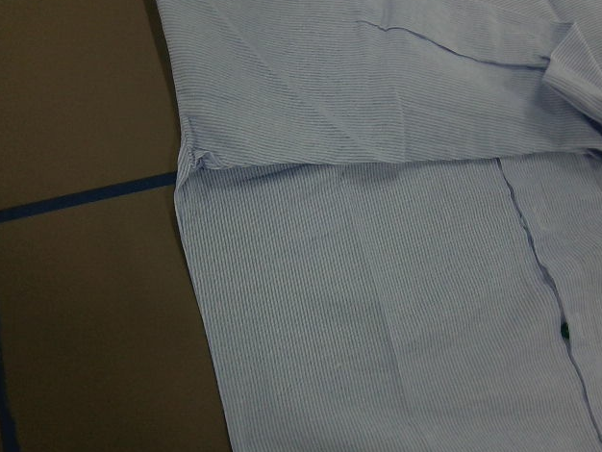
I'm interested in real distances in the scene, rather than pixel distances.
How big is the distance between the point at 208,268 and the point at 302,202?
87 millimetres

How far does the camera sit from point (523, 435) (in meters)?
0.322

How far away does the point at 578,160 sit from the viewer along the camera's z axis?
38.1 cm

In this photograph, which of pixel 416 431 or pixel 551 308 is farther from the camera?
pixel 551 308

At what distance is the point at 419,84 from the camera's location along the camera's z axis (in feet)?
1.227

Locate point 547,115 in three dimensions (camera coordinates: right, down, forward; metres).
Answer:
(0.208, -0.093, 0.375)

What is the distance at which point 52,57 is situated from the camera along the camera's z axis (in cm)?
35.7

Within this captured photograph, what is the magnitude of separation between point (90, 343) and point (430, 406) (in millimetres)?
246

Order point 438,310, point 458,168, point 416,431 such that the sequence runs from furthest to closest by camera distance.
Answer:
1. point 458,168
2. point 438,310
3. point 416,431

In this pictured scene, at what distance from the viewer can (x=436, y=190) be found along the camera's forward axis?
36.0 cm

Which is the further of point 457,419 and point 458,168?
point 458,168

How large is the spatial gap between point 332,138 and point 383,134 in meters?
0.041

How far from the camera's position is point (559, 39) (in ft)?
1.314

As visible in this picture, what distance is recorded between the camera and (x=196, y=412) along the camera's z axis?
0.310 m

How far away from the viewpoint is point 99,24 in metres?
0.367

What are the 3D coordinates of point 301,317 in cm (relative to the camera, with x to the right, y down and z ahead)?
(0.0, 6.8, 33.0)

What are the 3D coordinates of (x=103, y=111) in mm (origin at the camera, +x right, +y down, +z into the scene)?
(-154, -90, 351)

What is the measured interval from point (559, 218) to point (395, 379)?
189 mm

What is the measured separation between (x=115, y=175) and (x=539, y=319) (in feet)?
1.124

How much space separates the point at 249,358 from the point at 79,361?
0.117 m

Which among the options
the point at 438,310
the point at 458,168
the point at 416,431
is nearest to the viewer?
the point at 416,431

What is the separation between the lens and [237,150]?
338 millimetres

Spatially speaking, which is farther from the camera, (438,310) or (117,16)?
(117,16)
